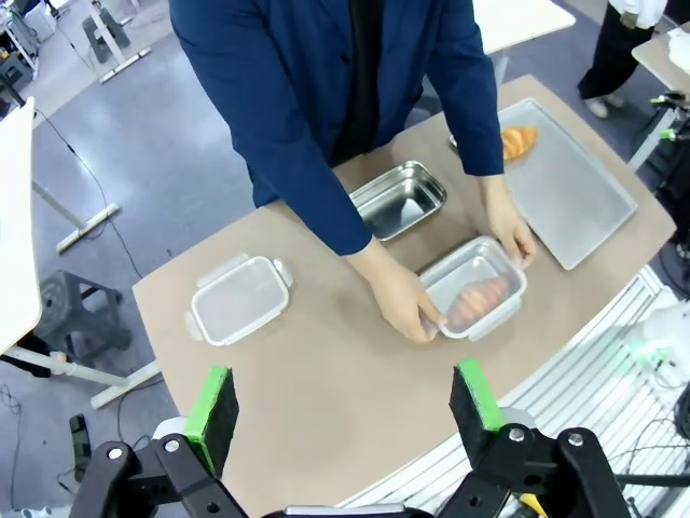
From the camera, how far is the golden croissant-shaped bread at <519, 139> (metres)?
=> The depth of the golden croissant-shaped bread at <519, 139> is 0.804 metres.
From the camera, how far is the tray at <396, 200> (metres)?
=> The depth of the tray at <396, 200> is 0.819 metres.
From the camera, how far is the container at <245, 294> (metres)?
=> The depth of the container at <245, 294> is 0.756 metres.
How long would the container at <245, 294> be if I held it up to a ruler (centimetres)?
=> A ruler laid along the container at <245, 294> would read about 23.0 centimetres.
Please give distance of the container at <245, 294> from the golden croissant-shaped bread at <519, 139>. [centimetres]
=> The estimated distance from the golden croissant-shaped bread at <519, 139> to the container at <245, 294> is 68.9 centimetres.
